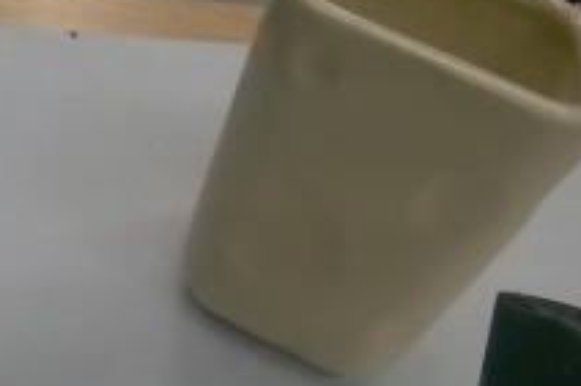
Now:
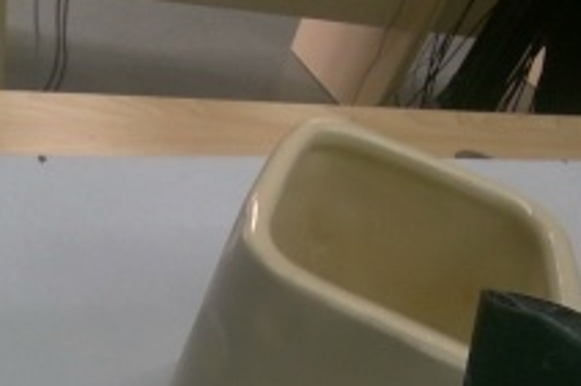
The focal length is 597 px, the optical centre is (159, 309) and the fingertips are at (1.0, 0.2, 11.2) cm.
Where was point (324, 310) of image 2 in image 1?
[366, 40]
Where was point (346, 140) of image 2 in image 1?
out of view
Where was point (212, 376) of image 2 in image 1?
[244, 152]
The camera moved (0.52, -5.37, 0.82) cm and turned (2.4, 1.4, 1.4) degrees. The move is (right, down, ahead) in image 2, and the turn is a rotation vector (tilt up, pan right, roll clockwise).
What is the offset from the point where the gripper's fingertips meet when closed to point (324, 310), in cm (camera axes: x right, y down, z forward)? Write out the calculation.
Match in image 1: (366, 40)
Lens distortion: small
Corrected for the turn = (366, 40) rotated by (-2.4, -1.4, -1.4) degrees = (340, 67)
Shift in y = 67 - 310 = -243 px
Pixels from centre = 67 - 309 = -242 px
Depth = (focal length * move down - pixels from centre * move ahead) / shift = (597 * (-5.37) - (-242) * 0.82) / (-243) = (-3205.89 - (-198.44)) / (-243) = -3007.45 / (-243) = 12.4 cm
Right of the camera = (x - centre x) * depth / focal length = (324 - 159) * 12.4 / 597 = 3.4 cm
Down from the camera = (y - centre y) * depth / focal length = (310 - 309) * 12.4 / 597 = 0.0 cm
From the fingertips = (right, down, depth) - fingertips = (3.4, 0.0, 12.4) - (1.0, 0.2, 11.2) = (2.4, -0.2, 1.2) cm
Between the fingers? maybe
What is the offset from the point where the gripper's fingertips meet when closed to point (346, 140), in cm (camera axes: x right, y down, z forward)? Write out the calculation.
Match in image 1: out of view, so can't triangulate
Estimated depth: about 17.4 cm
Right of the camera = (x - centre x) * depth / focal length = (346 - 159) * 17.4 / 597 = 5.5 cm
Down from the camera = (y - centre y) * depth / focal length = (140 - 309) * 17.4 / 597 = -4.9 cm
From the fingertips = (right, down, depth) - fingertips = (5.5, -4.9, 17.4) - (1.0, 0.2, 11.2) = (4.5, -5.1, 6.2) cm
Between the fingers? no
